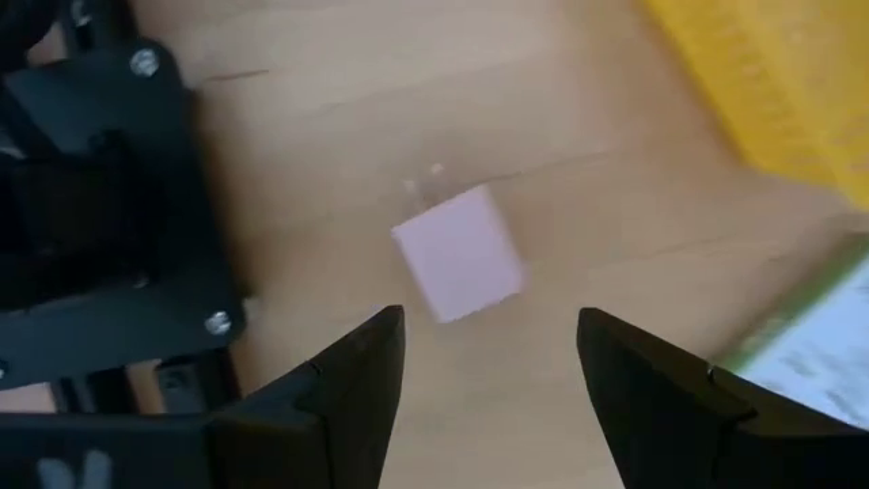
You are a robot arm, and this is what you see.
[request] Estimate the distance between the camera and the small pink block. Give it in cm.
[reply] 17.2 cm.
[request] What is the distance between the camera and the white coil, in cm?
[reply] Not in view.
